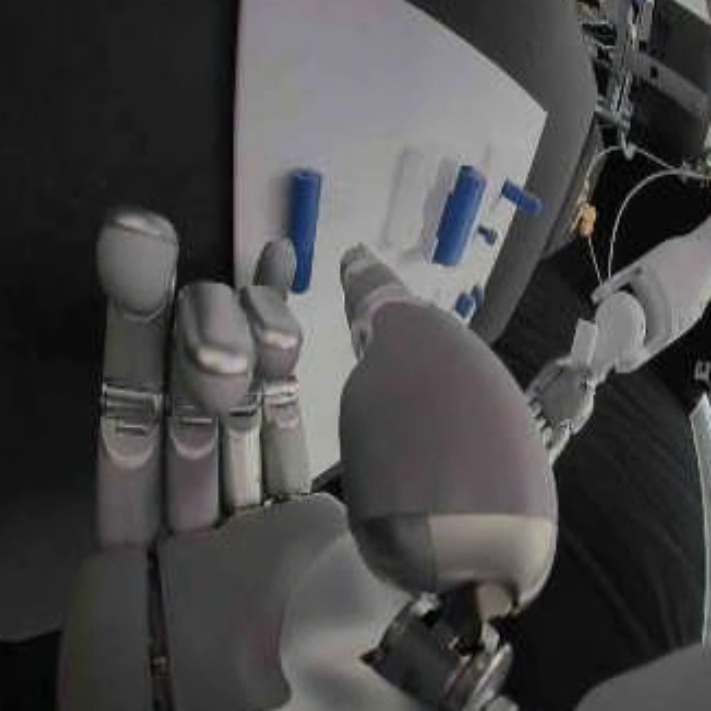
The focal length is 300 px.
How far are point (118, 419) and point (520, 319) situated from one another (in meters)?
2.196

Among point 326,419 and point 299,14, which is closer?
point 299,14

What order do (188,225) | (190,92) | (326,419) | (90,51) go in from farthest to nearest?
(326,419)
(188,225)
(190,92)
(90,51)

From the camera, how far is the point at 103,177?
0.072 meters

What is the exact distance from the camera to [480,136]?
0.683 ft

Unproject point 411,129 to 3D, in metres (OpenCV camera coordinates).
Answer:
(0.037, -0.109, 0.158)

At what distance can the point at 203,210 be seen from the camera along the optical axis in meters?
0.108

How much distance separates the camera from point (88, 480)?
0.130 metres

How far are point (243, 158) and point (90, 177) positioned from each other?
0.204 ft

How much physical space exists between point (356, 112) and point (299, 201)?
52 mm

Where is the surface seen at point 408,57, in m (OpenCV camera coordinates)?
(0.035, -0.130, 0.129)

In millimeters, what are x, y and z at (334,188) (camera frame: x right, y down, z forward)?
(-10, -71, 146)

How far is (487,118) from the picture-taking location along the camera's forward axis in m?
0.203

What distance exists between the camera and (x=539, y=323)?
1.967m

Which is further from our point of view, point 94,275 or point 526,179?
point 526,179

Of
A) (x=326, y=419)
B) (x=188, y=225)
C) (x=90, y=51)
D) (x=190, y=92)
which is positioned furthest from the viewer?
(x=326, y=419)

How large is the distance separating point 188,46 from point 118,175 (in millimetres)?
47

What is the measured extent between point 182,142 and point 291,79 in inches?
1.98

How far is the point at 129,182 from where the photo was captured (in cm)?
8.1

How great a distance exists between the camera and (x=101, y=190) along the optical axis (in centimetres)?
7.4

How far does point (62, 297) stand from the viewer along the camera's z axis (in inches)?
3.18

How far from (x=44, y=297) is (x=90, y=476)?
0.356 ft

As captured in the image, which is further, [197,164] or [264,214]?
[264,214]
